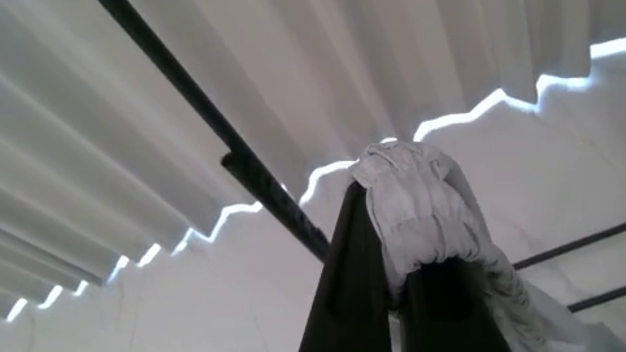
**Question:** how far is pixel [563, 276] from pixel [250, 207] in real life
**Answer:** My estimate is 102.7 centimetres.

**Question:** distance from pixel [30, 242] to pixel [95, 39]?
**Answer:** ~84.2 centimetres

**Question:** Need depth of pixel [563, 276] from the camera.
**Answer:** Approximately 94.1 centimetres.

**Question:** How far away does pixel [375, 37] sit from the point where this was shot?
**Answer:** About 114.6 centimetres.

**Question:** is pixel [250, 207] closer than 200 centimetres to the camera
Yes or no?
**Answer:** yes

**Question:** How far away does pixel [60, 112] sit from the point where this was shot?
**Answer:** That's 117.0 centimetres.

